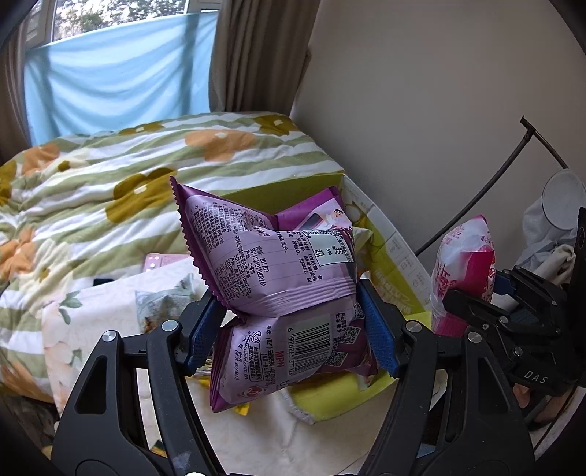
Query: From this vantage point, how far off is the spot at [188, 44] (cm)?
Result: The spot at [188, 44] sits about 88 cm away.
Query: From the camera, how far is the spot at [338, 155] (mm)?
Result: 1144 mm.
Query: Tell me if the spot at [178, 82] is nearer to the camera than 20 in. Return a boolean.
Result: False
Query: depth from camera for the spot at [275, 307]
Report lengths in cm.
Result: The depth is 8 cm.
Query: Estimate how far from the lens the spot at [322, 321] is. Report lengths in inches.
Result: Looks like 3 in.
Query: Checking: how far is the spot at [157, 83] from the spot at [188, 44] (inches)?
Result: I'd say 11 in.
